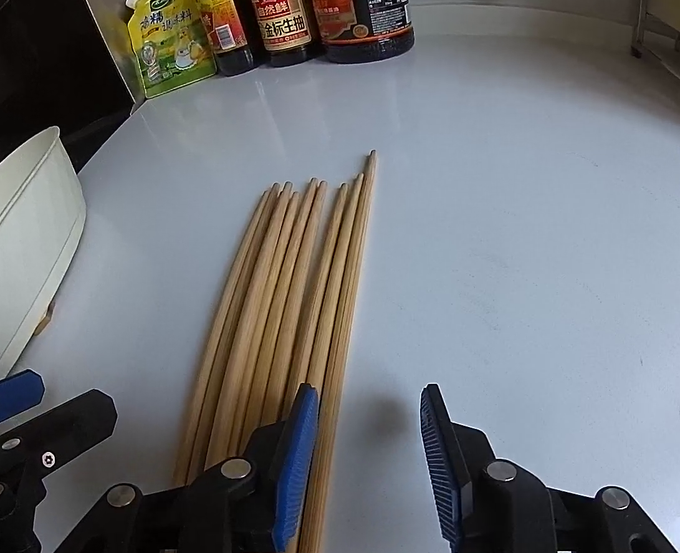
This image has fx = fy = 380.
The glossy white tabletop at pixel 583,270 lies at roughly 151 millimetres from the camera.
The point at 360,239 and the glossy white tabletop at pixel 583,270 are 108 millimetres apart.
The additional distance from the camera to the point at 360,239, beyond the point at 169,517, is 119 millimetres.
In the real scene, the point at 541,173 and the point at 397,172 are separated by 86 millimetres, point to point.
Seen from the camera, the point at 541,173 lies at a depth of 196 millimetres.
The estimated distance from the point at 183,75 to the point at 76,382 is 435 millimetres.
The camera is separated from the point at 76,382 by 175 millimetres.
Along the optical axis, the point at 183,75 is offset behind the point at 397,172 by 225 millimetres.
